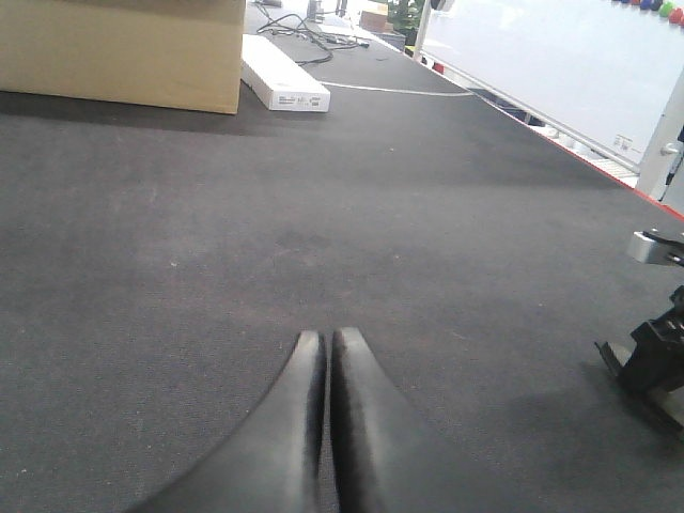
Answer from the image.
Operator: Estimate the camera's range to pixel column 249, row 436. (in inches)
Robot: 3.0
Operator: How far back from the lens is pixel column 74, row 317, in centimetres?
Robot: 48.1
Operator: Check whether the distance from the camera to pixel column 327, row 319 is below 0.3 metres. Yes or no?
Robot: no
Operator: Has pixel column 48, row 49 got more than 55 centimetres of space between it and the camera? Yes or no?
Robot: yes
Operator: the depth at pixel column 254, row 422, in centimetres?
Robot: 8.0
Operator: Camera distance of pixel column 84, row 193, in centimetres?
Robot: 68.8
